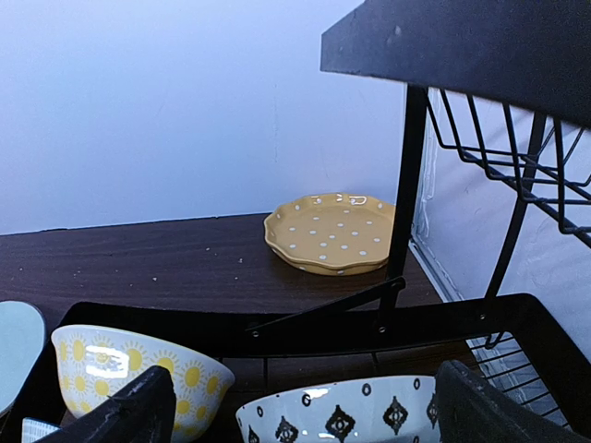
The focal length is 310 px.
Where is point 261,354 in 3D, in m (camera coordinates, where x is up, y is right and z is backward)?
(-0.115, -0.032, -0.249)

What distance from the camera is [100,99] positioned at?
40.2 cm

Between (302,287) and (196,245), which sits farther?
(196,245)

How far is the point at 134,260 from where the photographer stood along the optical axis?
393 millimetres

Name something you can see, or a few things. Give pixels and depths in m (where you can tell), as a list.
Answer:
- black dish rack [406,232]: 0.185 m
- bowls [139,370]

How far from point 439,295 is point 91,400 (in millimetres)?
324

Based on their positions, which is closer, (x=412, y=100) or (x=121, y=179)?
(x=412, y=100)

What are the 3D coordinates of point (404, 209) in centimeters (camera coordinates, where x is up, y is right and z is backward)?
(0.6, 6.2, -17.8)

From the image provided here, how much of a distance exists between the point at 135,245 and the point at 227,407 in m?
0.31

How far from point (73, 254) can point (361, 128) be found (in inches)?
19.58

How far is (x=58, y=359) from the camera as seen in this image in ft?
0.45

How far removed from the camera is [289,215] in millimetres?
453

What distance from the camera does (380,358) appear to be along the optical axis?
24.3 centimetres

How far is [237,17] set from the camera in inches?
14.58

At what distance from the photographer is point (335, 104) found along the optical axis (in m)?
0.44

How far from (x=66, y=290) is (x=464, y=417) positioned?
0.45 m

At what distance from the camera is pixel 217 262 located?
385 millimetres

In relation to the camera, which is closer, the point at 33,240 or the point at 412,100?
the point at 412,100
